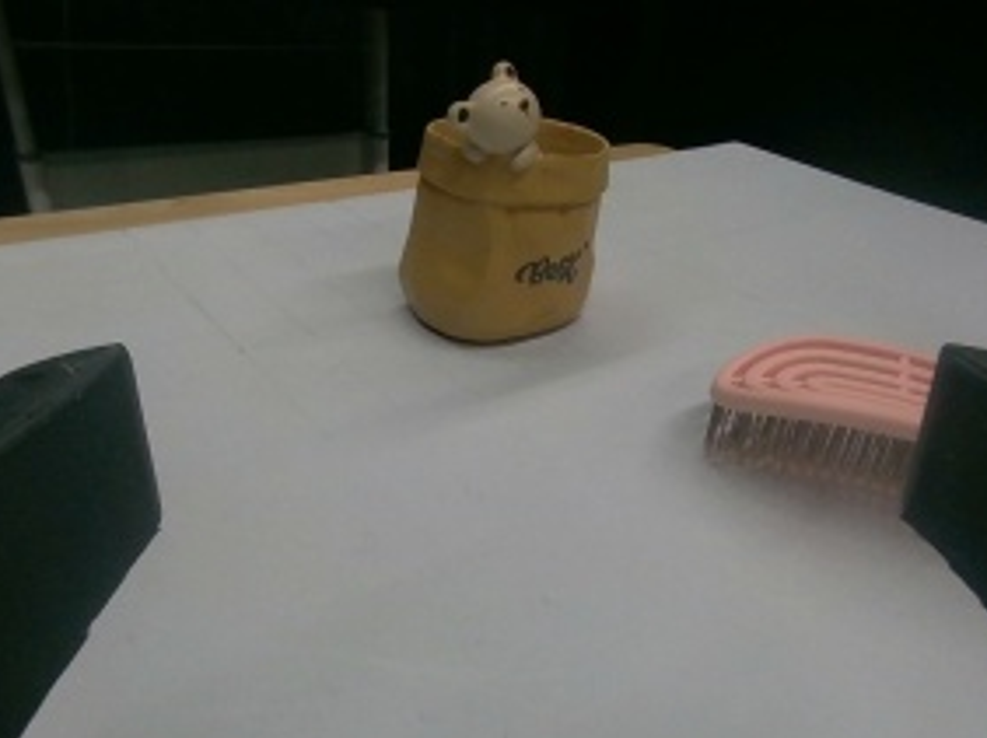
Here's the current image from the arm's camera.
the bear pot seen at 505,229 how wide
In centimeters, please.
About 7.4 cm.

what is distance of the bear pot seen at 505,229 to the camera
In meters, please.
About 0.290 m.

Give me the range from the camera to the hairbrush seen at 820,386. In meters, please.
About 0.248 m.

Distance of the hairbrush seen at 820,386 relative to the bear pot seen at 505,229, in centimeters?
About 12.7 cm.

